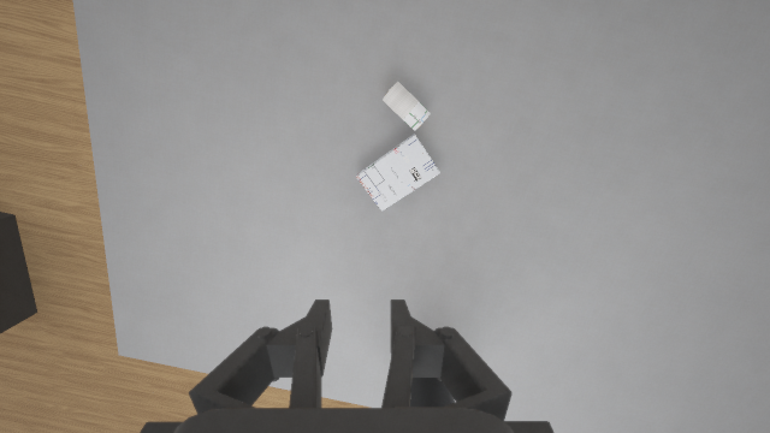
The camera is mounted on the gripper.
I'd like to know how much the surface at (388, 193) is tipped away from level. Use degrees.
0
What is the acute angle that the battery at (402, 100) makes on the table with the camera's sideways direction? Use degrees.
42
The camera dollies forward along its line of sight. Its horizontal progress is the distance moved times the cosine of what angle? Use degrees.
70
